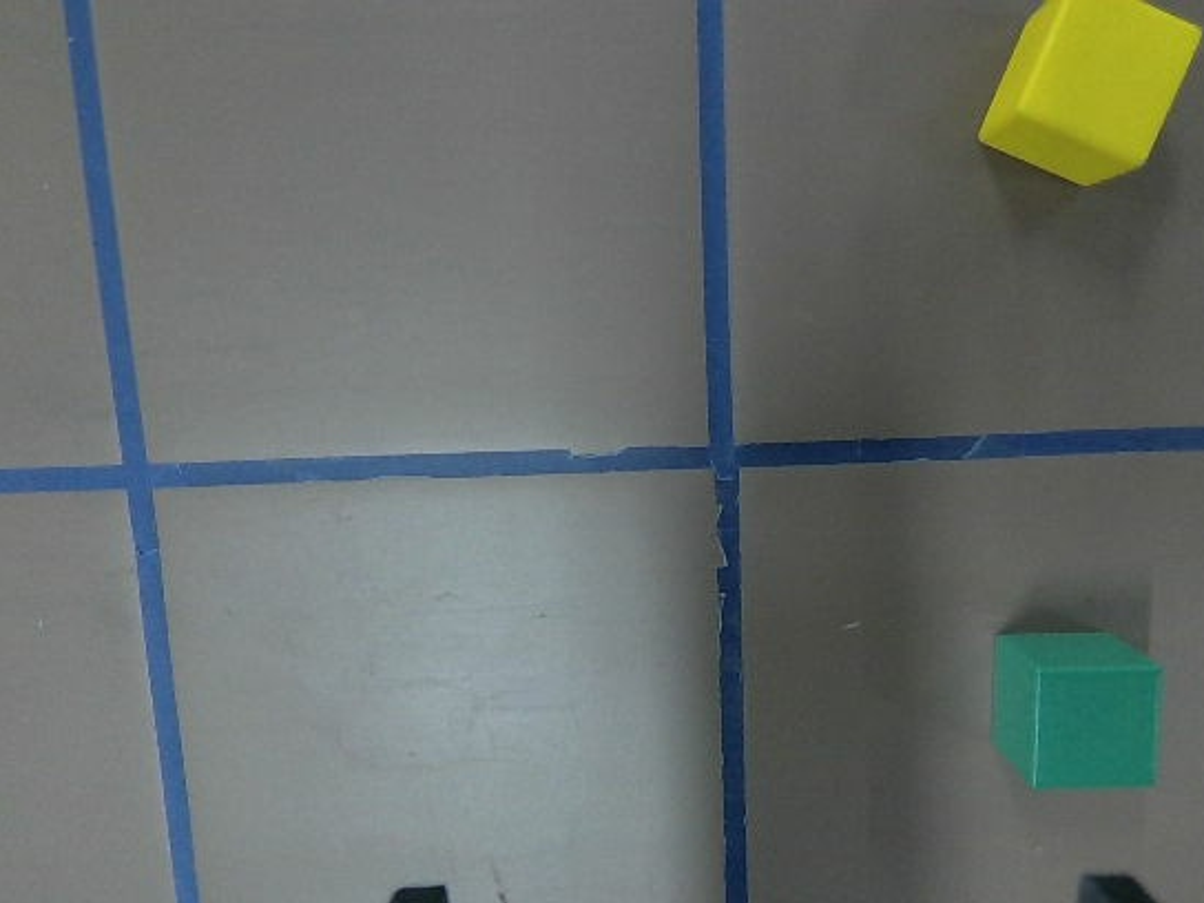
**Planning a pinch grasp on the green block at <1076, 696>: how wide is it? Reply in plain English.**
The span of the green block at <1076, 696> from edge to edge is 65mm.

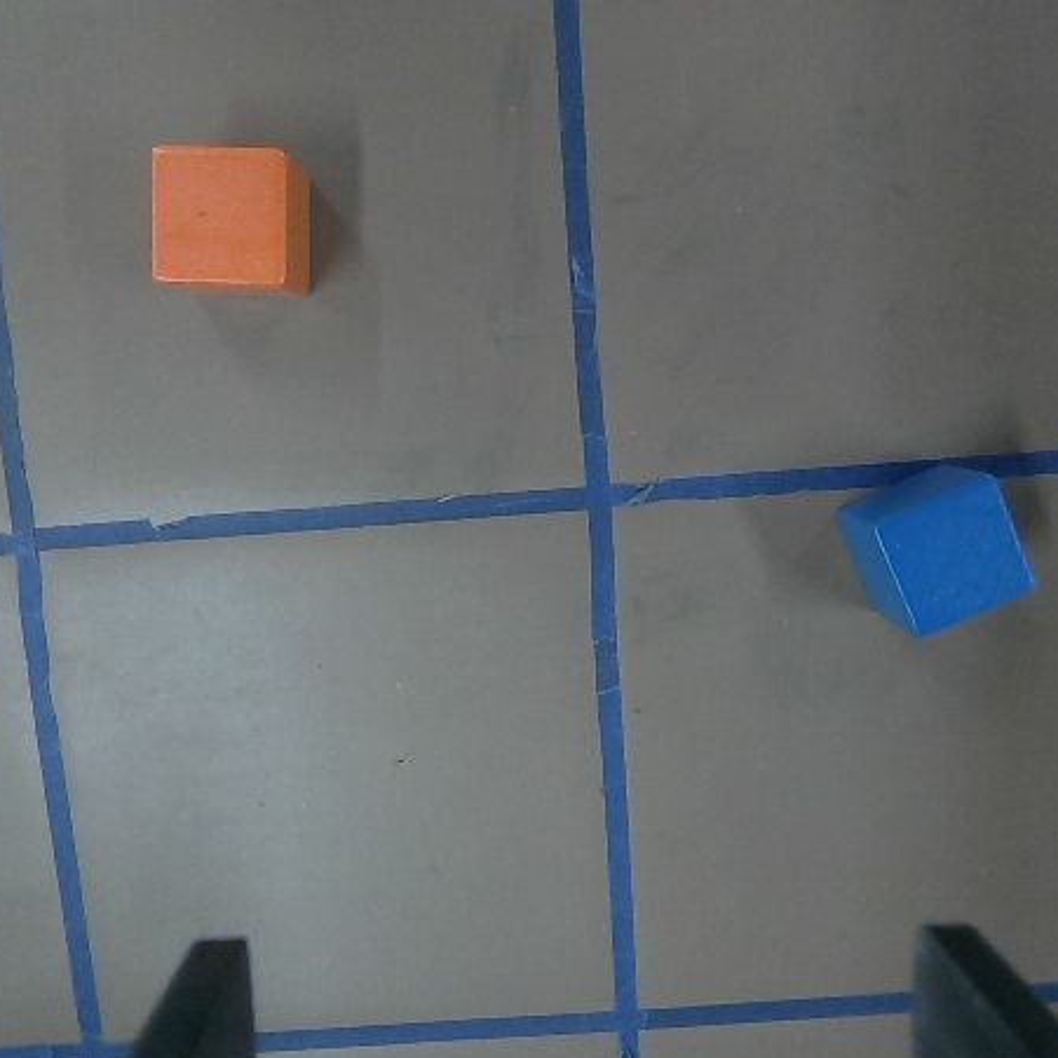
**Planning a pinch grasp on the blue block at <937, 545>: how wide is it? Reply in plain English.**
The span of the blue block at <937, 545> from edge to edge is 59mm.

